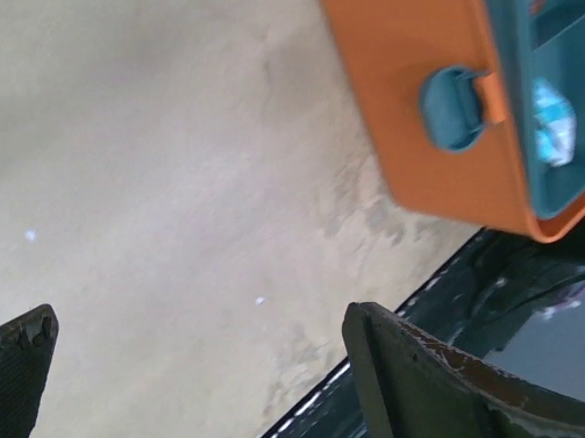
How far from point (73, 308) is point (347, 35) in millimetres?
257

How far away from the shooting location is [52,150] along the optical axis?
274mm

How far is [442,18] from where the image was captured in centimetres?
28.4

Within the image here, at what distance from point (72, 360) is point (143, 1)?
0.733 ft

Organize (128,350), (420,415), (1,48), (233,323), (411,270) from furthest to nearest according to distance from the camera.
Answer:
(411,270)
(233,323)
(128,350)
(1,48)
(420,415)

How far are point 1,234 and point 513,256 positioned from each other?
1.454 ft

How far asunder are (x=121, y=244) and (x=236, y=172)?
0.301 ft

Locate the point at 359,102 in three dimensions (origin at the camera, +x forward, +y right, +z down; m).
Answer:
(0.383, 0.049, -0.087)

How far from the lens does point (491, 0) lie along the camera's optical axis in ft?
0.864

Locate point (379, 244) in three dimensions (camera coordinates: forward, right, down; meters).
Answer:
(0.425, 0.071, 0.021)

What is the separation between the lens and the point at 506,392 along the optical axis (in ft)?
0.284

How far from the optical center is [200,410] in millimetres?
353

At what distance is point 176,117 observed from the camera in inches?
12.30

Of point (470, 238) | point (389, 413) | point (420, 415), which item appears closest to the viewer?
point (420, 415)

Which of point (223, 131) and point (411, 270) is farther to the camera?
point (411, 270)

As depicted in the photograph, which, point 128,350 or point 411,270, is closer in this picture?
point 128,350

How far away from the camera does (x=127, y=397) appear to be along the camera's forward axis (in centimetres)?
32.0

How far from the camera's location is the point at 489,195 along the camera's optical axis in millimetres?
331

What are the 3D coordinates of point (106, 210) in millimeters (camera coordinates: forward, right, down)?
(296, -114, -5)

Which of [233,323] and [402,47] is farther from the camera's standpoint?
[233,323]

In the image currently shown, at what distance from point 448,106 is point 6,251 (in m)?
0.262

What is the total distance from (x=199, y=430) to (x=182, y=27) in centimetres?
27.7

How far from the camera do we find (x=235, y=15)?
1.067ft
